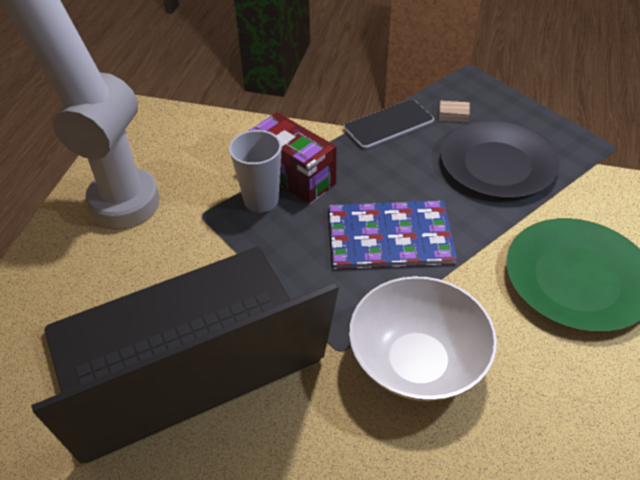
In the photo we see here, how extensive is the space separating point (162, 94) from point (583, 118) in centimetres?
162.6

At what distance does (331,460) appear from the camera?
789 mm

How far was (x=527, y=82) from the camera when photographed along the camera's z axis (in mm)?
2715

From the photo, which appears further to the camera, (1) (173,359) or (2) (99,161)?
(2) (99,161)

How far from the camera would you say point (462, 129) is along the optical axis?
3.805 ft

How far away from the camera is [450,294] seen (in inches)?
35.04

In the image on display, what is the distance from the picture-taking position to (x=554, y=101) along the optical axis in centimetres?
262.9

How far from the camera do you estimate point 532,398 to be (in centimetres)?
83.8

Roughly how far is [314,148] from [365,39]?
6.741 feet

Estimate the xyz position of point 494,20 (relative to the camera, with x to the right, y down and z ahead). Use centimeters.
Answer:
(77.8, -97.8, 303.2)

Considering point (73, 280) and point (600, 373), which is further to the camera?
point (73, 280)

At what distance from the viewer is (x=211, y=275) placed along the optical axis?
0.960 meters

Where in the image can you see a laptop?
(186, 367)

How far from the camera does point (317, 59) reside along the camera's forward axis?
9.343 ft

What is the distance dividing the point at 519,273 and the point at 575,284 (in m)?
0.079

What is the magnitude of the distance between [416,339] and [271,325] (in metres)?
0.262

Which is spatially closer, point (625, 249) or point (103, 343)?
point (103, 343)

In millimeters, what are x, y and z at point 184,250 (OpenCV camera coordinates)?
(-201, 16, 1011)
